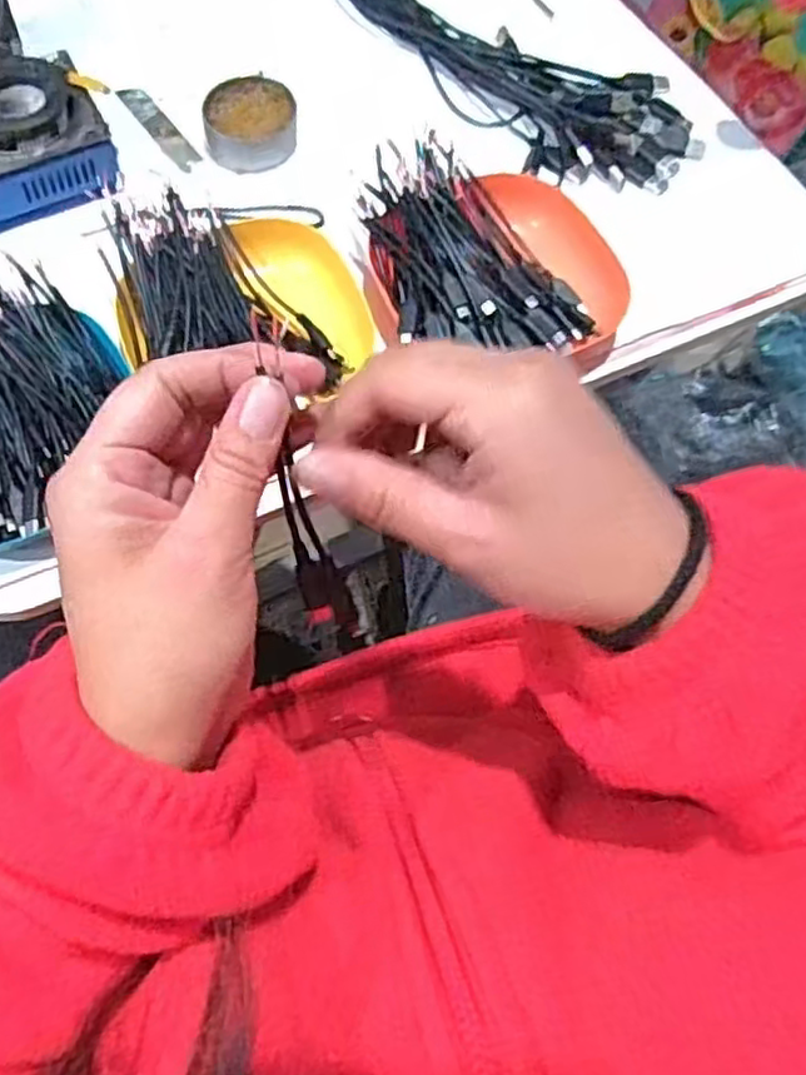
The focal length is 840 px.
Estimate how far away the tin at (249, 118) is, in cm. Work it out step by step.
Edges: (250, 75), (250, 173)
Real size ≈ 6.8 cm
Size in pixels = 173 − 75 = 98 px
Depth = focal length × real size ÷ size in pixels = 840 × 6.8 ÷ 98 = 58.3 cm
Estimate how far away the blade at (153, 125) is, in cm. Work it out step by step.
Edges: (122, 89), (191, 170)
Real size ≈ 7.6 cm
Size in pixels = √((191 − 122)² + (170 − 89)²) = 106 px
Depth = focal length × real size ÷ size in pixels = 840 × 7.6 ÷ 106 = 60.2 cm
